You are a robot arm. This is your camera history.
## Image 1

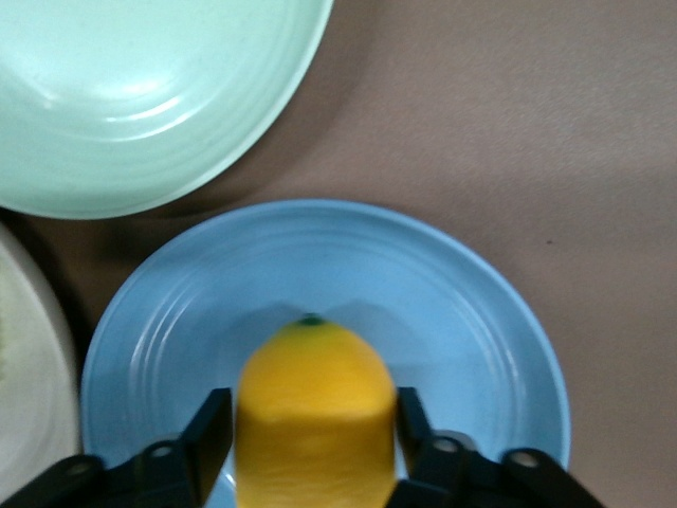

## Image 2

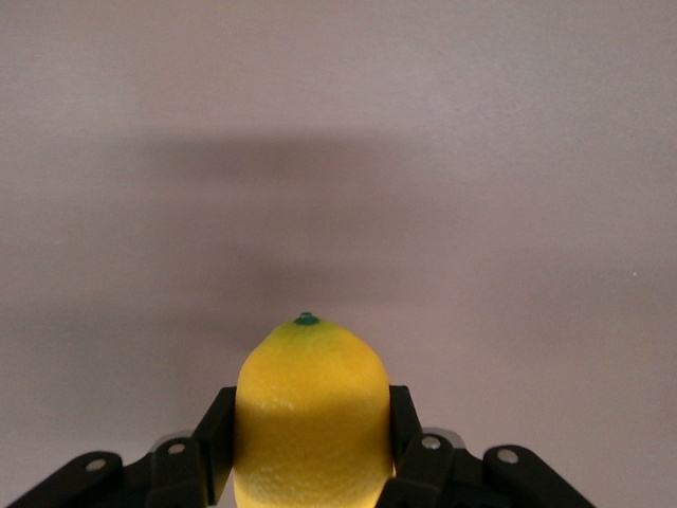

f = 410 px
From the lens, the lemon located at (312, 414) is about 12 centimeters away.
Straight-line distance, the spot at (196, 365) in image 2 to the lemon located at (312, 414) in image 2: 25 centimeters.
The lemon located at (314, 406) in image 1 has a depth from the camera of 13 centimeters.
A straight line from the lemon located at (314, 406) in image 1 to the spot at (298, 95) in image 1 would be 12 centimeters long.
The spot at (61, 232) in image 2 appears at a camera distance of 31 centimeters.
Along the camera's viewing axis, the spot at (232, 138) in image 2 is 28 centimeters out.
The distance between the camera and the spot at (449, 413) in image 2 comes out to 34 centimeters.
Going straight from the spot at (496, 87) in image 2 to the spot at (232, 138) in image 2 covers 18 centimeters.
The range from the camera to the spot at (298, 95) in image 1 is 16 centimeters.
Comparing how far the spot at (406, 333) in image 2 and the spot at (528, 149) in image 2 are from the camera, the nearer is the spot at (528, 149) in image 2.
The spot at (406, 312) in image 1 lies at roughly 17 centimeters from the camera.
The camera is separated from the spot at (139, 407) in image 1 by 18 centimeters.
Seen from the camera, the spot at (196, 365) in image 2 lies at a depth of 34 centimeters.
